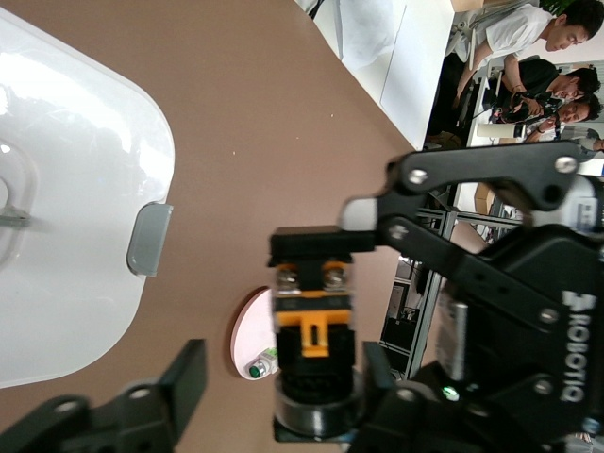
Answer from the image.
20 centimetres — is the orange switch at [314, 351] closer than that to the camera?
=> yes
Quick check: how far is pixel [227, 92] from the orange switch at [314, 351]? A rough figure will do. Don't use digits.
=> forty-nine centimetres
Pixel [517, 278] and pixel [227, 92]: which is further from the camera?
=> pixel [227, 92]
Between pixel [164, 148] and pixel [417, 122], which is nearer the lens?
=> pixel [164, 148]
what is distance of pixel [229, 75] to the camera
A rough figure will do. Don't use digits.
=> fifty-four centimetres
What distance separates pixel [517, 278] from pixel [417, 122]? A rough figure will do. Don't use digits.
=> one hundred sixteen centimetres
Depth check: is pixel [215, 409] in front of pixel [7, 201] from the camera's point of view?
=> no
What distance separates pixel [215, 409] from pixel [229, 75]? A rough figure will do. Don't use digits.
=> fifty-six centimetres
